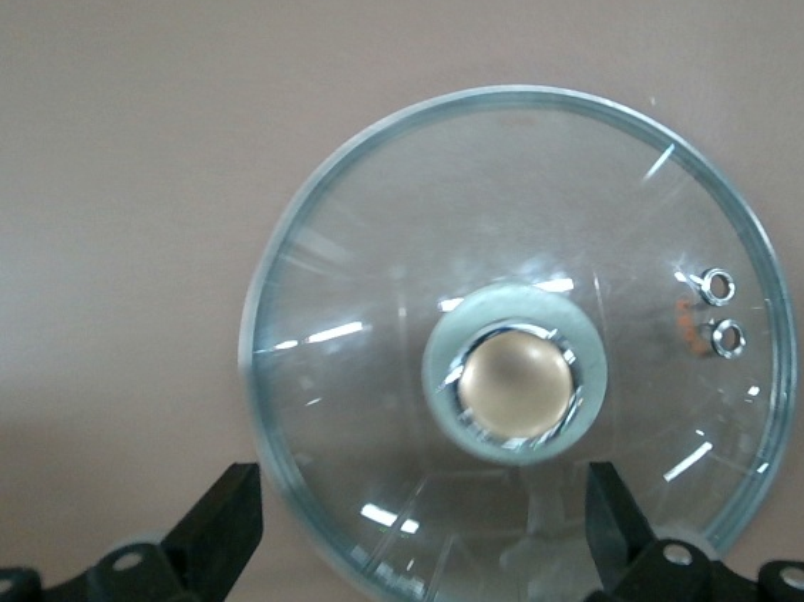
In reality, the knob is seven centimetres wide.
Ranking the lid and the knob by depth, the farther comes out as the lid.
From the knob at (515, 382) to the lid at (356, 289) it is nine centimetres.
